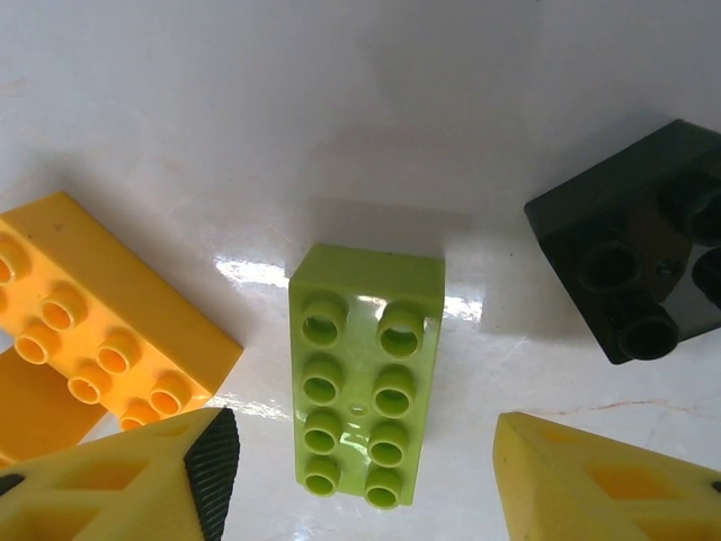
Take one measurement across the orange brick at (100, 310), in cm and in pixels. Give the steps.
True span ~ 3.6 cm
Edges: (51, 368), (143, 262)
Span in pixels = sqrt((143 - 51)**2 + (368 - 262)**2) = 140 px
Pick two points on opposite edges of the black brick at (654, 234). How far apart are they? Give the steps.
True span ~ 3.6 cm
Edges: (611, 157), (708, 330)
Span in pixels = sqrt((708 - 611)**2 + (330 - 157)**2) = 198 px
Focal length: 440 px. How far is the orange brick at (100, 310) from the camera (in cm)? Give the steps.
Distance = focal length * true span / span in pixels = 440 * 3.6 / 140 = 11.3 cm
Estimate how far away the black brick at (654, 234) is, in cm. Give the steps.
Distance = focal length * true span / span in pixels = 440 * 3.6 / 198 = 8.0 cm
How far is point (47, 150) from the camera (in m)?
0.11
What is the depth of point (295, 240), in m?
0.11
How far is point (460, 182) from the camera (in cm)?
9.3
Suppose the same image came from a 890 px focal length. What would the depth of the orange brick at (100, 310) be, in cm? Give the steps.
Distance = focal length * true span / span in pixels = 890 * 3.6 / 140 = 22.9 cm
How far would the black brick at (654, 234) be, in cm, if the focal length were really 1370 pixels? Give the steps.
Distance = focal length * true span / span in pixels = 1370 * 3.6 / 198 = 24.9 cm
